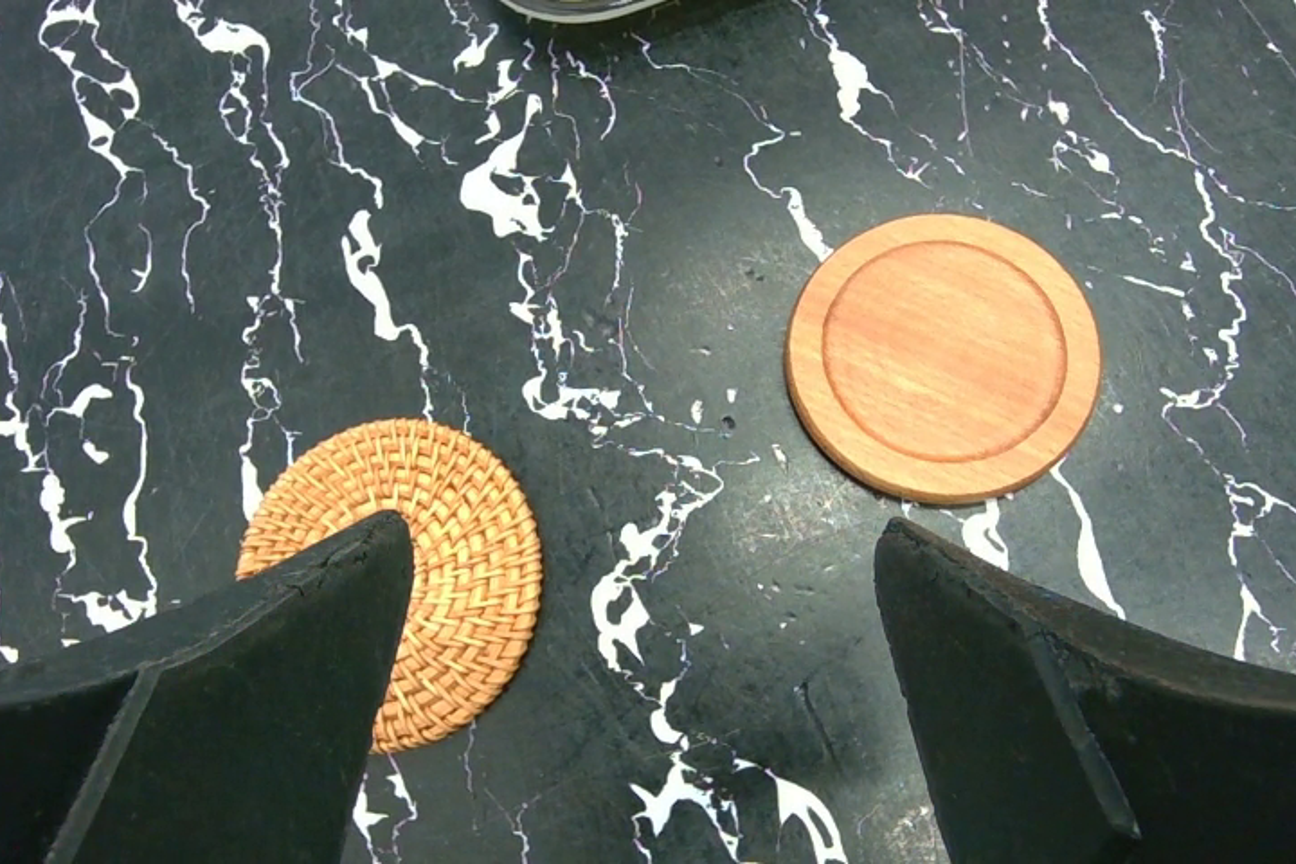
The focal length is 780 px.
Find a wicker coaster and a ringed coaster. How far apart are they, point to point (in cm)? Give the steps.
Wicker coaster: pixel (405, 467), depth ≈ 24.0 cm
Ringed coaster: pixel (940, 350), depth ≈ 22.8 cm
Gap in the image plane ≈ 16.4 cm
Depth gap = 24.0 - 22.8 = 1.2 cm
Straight-line distance = sqrt(gap in the image plane^2 + depth gap^2) = sqrt(16.4^2 + 1.2^2) = 16.4 cm
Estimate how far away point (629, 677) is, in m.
0.222
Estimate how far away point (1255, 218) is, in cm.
23.3
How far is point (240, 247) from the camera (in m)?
0.277
